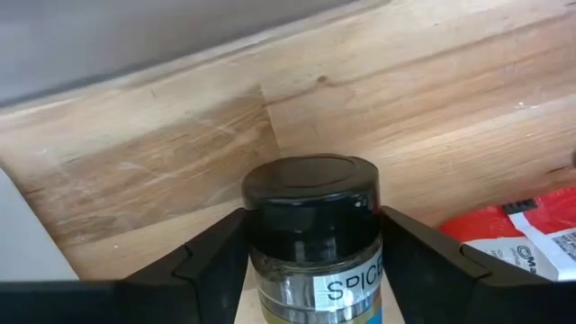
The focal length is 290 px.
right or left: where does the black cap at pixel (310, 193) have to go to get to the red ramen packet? right
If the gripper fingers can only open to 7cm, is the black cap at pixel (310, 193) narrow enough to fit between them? Yep.
